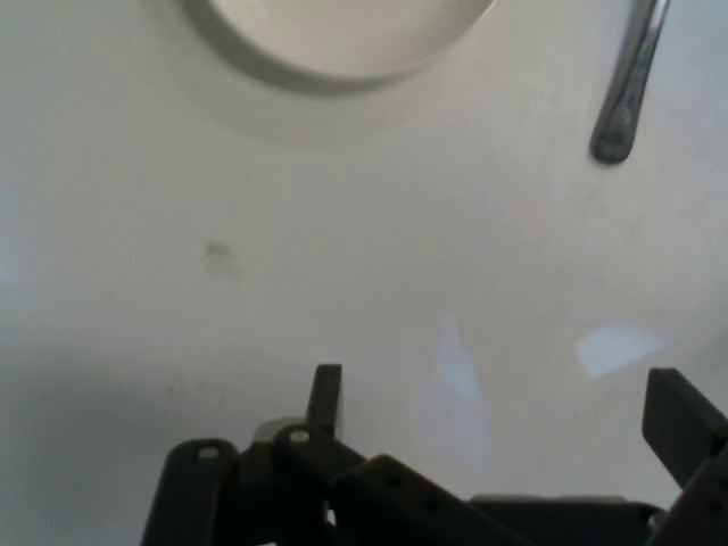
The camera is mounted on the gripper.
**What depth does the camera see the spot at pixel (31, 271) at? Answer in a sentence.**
The spot at pixel (31, 271) appears at a camera distance of 0.387 m.

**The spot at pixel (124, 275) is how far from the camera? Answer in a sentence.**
The distance between the lens and the spot at pixel (124, 275) is 0.391 m.

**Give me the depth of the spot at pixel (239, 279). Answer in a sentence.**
The camera is separated from the spot at pixel (239, 279) by 0.395 m.

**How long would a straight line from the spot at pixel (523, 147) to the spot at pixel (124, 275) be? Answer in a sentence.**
As the crow flies, the spot at pixel (523, 147) to the spot at pixel (124, 275) is 0.240 m.

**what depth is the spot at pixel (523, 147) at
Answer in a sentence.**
The spot at pixel (523, 147) sits 0.401 m from the camera.

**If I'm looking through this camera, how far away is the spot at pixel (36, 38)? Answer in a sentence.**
The spot at pixel (36, 38) has a depth from the camera of 0.376 m.

